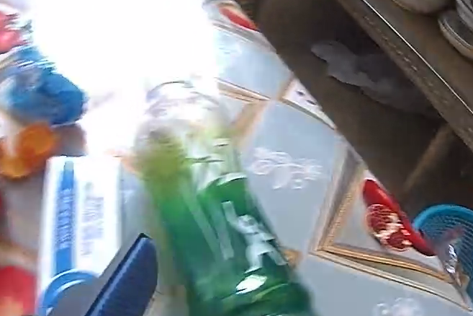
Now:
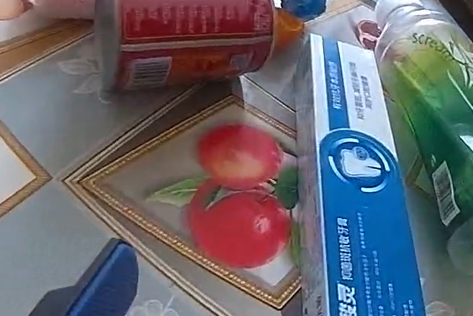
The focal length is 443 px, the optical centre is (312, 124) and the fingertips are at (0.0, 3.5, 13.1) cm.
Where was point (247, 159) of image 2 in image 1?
[8, 303]
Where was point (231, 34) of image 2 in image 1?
out of view
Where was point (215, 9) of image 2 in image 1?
out of view
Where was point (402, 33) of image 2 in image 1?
[143, 130]
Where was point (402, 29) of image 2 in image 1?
[145, 123]
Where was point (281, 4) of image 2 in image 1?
[34, 121]
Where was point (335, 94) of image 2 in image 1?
[63, 230]
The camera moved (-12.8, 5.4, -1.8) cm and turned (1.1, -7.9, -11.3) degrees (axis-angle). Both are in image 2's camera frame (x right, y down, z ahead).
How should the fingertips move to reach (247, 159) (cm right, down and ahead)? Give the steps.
In image 1: (8, 303)
Lens distortion: too large to triangulate
Depth by eye ≈ 23.6 cm
Right of the camera = (x - centre x) * depth / focal length = (247 - 312) * 23.6 / 443 = -3.5 cm
Down from the camera = (y - centre y) * depth / focal length = (159 - 124) * 23.6 / 443 = 1.9 cm
Offset = (right, down, depth) - fingertips = (-3.5, 1.9, 23.6) - (0.0, 3.5, 13.1) = (-3.5, -1.6, 10.5) cm
Between the fingers? no
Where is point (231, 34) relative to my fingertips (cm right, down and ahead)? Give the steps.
In image 1: out of view, so can't triangulate
Depth by eye ≈ 22.2 cm
Right of the camera ≈ -4.2 cm
Down from the camera ≈ -4.6 cm
Offset = (right, down, depth) - fingertips = (-4.2, -4.6, 22.2) - (0.0, 3.5, 13.1) = (-4.2, -8.1, 9.1) cm
Between the fingers? no
